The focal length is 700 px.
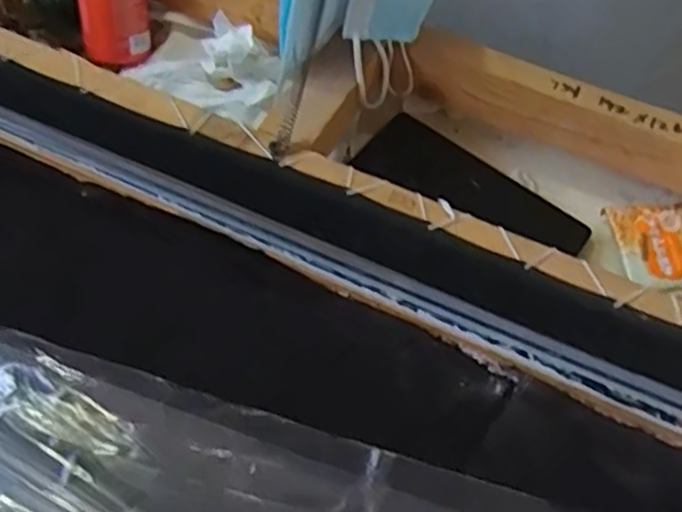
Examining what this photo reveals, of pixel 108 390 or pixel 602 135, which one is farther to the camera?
pixel 602 135

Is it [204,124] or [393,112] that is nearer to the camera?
[204,124]

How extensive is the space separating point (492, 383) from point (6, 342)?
29.6 centimetres

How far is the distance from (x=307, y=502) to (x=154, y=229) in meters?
0.22

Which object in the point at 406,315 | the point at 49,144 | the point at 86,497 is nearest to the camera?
the point at 86,497

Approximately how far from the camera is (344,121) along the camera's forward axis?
455 mm

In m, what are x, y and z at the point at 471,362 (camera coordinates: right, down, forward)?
(0.081, 0.066, 0.435)

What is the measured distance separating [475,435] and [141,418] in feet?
0.64

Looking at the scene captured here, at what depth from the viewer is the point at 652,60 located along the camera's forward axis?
709 millimetres

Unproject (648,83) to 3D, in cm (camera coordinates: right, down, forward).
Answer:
(32.2, -18.1, 73.2)

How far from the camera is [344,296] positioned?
17.91 inches

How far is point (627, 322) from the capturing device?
0.37 m

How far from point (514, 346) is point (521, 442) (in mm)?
56

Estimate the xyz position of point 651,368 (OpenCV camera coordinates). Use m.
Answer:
(0.167, 0.060, 0.378)

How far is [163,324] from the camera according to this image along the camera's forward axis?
1.585ft

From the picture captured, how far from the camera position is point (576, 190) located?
492mm

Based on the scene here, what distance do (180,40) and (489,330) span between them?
33.5 centimetres

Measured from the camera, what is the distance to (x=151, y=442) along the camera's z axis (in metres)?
0.40

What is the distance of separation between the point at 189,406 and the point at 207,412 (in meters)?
0.01

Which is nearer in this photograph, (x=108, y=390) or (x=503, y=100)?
(x=108, y=390)

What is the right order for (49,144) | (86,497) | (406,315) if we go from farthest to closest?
1. (49,144)
2. (406,315)
3. (86,497)

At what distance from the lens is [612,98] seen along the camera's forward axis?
0.47 metres

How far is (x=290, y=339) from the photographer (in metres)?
0.46
